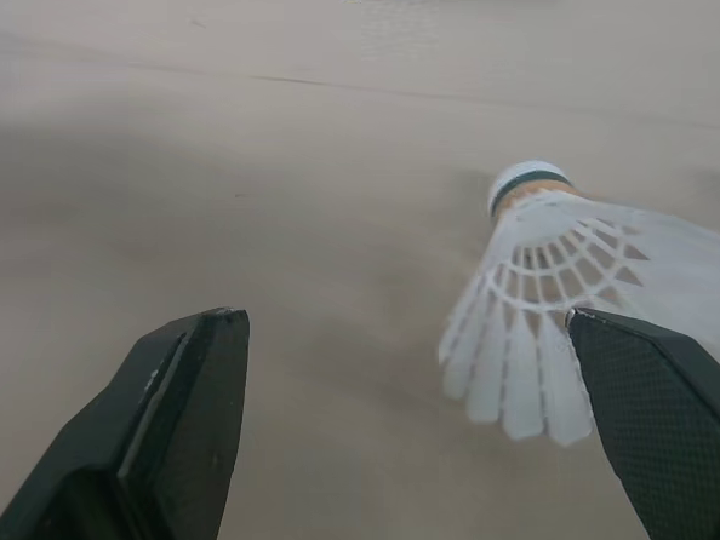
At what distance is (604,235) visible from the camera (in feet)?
0.471

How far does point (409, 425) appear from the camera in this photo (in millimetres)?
111

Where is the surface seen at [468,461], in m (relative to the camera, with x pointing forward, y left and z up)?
(0.102, -0.024, -0.042)

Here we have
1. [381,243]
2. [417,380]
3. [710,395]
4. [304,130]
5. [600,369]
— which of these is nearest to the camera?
[710,395]

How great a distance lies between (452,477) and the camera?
0.328 ft

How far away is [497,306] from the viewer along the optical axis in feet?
0.447

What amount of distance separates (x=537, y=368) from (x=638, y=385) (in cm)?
4.5

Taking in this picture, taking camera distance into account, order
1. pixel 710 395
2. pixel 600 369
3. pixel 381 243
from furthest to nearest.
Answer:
pixel 381 243
pixel 600 369
pixel 710 395

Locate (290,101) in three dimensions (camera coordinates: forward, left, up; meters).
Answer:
(0.208, 0.031, 0.074)

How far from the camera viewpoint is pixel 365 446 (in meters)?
0.107

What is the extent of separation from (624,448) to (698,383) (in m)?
0.021

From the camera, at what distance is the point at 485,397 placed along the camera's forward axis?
115mm

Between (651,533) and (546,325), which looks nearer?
(651,533)

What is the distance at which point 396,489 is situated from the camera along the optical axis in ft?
0.326

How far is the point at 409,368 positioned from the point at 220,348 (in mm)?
57

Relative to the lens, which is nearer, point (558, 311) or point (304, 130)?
point (558, 311)

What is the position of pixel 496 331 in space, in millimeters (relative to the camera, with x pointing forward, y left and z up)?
(130, -38, -17)

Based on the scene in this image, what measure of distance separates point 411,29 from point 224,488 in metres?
0.234

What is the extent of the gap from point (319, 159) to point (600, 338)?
0.407 feet

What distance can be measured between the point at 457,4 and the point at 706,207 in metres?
0.172

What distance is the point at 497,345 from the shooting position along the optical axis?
12.6cm

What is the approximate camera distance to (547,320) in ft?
0.428

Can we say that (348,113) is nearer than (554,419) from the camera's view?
No
